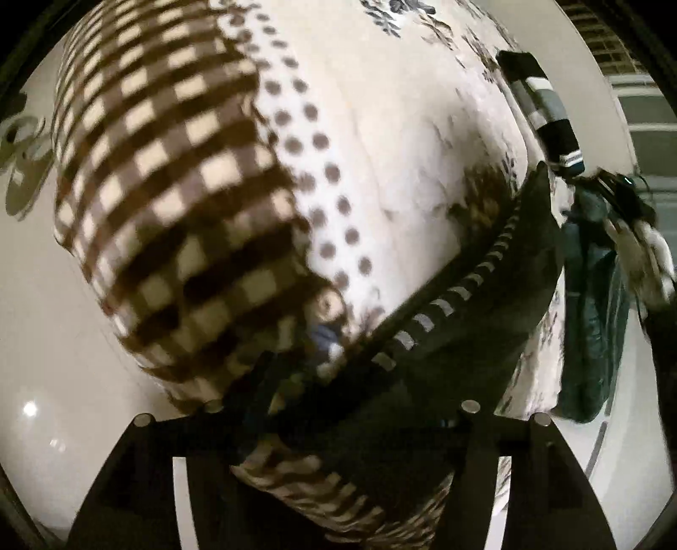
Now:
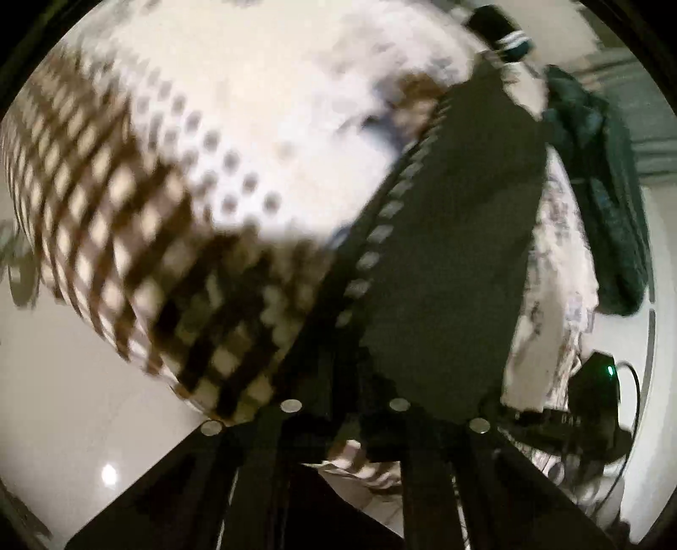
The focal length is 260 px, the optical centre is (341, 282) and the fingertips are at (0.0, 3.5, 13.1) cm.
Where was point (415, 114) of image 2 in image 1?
[482, 213]
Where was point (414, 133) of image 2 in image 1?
[479, 232]
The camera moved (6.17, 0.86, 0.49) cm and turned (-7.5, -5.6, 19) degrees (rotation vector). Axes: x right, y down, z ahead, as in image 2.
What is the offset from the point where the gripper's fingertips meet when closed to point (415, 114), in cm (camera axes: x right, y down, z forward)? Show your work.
Match in image 1: (482, 213)
Lens distortion: too large to triangulate
Estimated depth ~ 19.6 cm
Right of the camera ~ 6.8 cm
Down from the camera ~ -15.4 cm
Offset = (right, down, depth) - fingertips = (6.8, -15.4, 19.6) - (0.0, 3.5, 13.1) = (6.8, -18.9, 6.5) cm
Between the fingers? no
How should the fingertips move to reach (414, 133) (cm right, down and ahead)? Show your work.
Match in image 1: (479, 232)
Lens distortion: too large to triangulate
Estimated depth ~ 19.4 cm
Right of the camera ~ 6.4 cm
Down from the camera ~ -13.0 cm
Offset = (right, down, depth) - fingertips = (6.4, -13.0, 19.4) - (0.0, 3.5, 13.1) = (6.4, -16.5, 6.3) cm
Between the fingers? no
